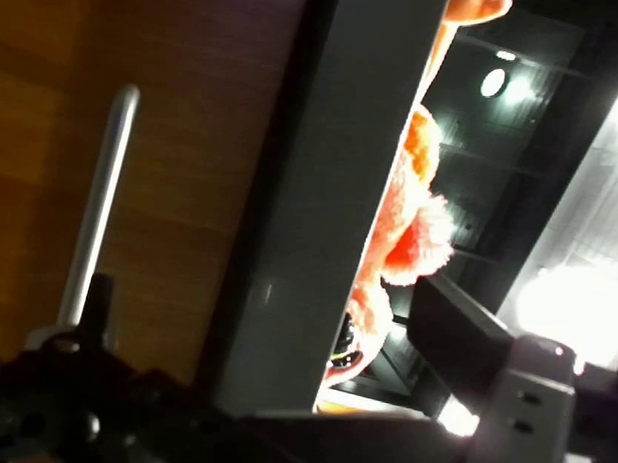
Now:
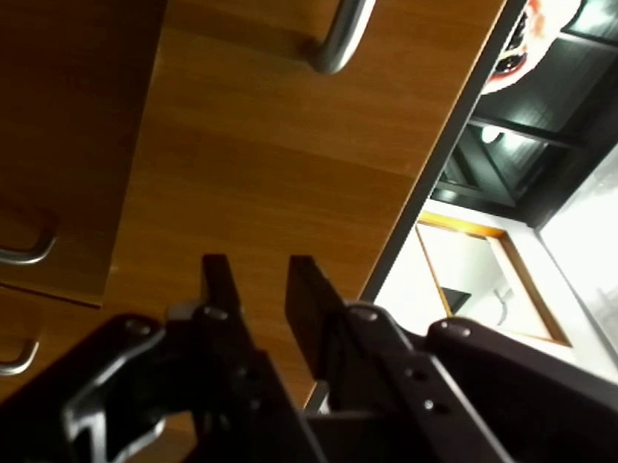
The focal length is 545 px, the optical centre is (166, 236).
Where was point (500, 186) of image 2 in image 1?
[393, 375]
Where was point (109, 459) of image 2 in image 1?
on the gripper
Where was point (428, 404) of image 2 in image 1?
on the gripper
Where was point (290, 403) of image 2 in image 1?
on the gripper
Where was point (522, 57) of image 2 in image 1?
[358, 354]
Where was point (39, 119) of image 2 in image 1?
out of view
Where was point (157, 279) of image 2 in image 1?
out of view
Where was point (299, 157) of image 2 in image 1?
out of view
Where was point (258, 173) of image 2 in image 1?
out of view
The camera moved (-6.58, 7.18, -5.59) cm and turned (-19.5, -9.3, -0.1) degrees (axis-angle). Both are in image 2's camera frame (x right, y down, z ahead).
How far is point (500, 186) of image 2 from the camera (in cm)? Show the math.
Match in image 1: (393, 375)
Lens distortion: small
Corrected for the turn = (393, 375) rotated by (19.5, 9.3, 0.1) degrees = (497, 190)
Parallax in y = 190 − 186 = 4 px, too small to triangulate
Depth by eye ≈ 591.1 cm
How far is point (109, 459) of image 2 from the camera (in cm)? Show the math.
Match in image 1: it moves with the camera, so can't triangulate
Depth by eye ≈ 10.9 cm
